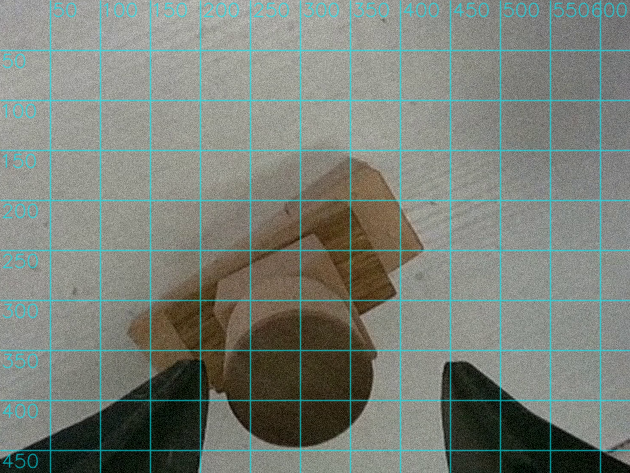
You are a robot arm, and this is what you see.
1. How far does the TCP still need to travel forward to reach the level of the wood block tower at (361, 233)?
58 mm
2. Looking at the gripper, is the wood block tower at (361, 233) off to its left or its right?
Right
